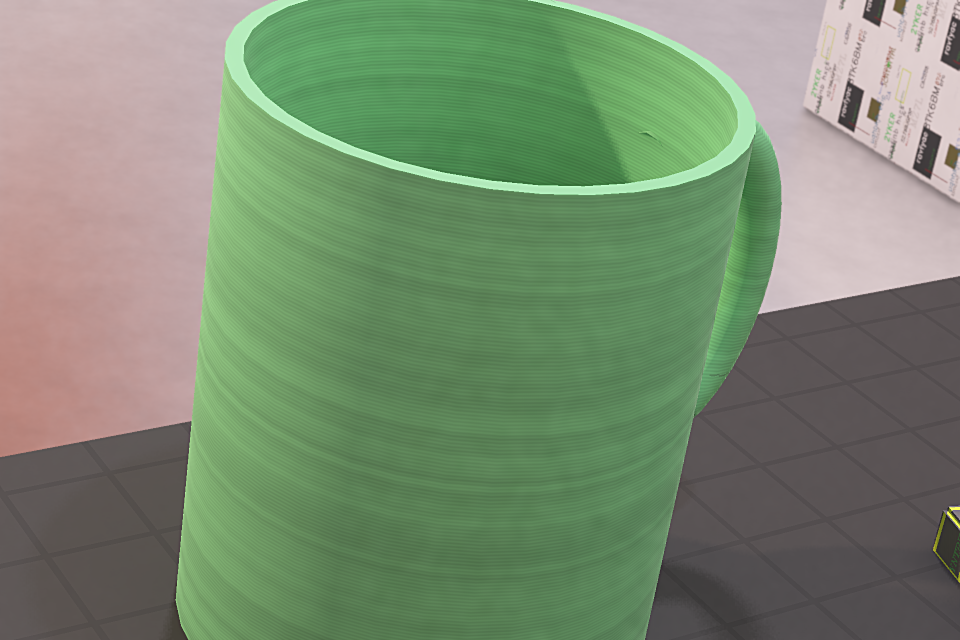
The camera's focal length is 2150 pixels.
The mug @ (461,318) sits 32.8 centimeters from the camera.
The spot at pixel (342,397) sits 33.9 centimeters from the camera.
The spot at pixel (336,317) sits 33.4 centimeters from the camera.
